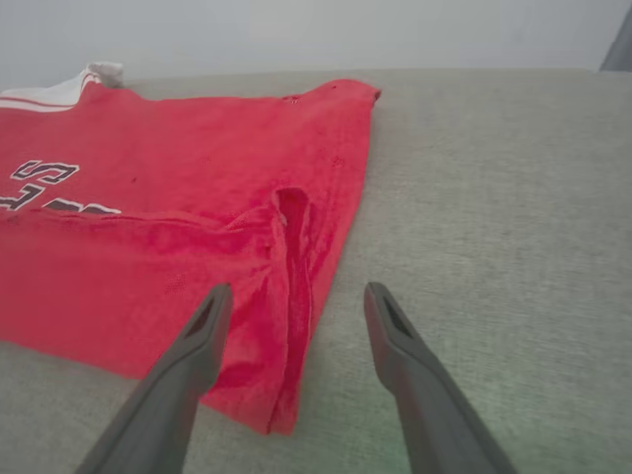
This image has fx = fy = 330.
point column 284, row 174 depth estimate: 19 centimeters.
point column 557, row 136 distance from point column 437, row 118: 7 centimeters.
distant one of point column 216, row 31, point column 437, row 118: Point column 216, row 31.
